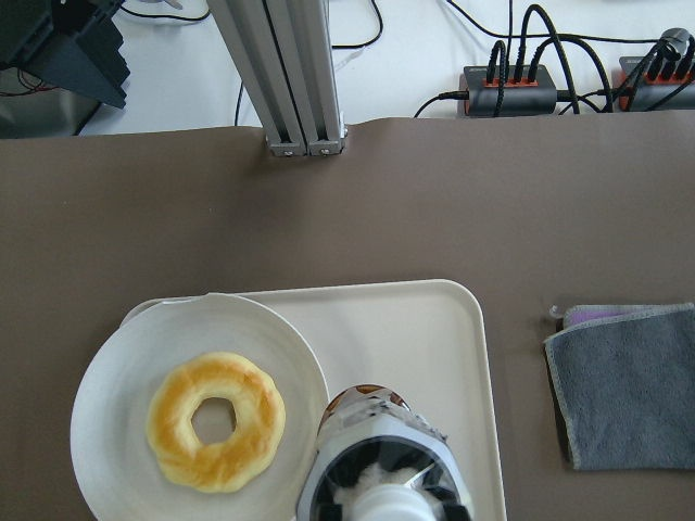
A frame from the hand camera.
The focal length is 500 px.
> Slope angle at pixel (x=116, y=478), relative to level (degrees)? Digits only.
47
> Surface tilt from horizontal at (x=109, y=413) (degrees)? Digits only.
42
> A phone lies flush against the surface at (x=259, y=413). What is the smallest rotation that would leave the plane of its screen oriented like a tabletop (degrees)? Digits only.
8
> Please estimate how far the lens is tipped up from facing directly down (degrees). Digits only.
12
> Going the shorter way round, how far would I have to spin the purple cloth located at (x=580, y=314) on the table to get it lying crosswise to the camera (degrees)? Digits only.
11
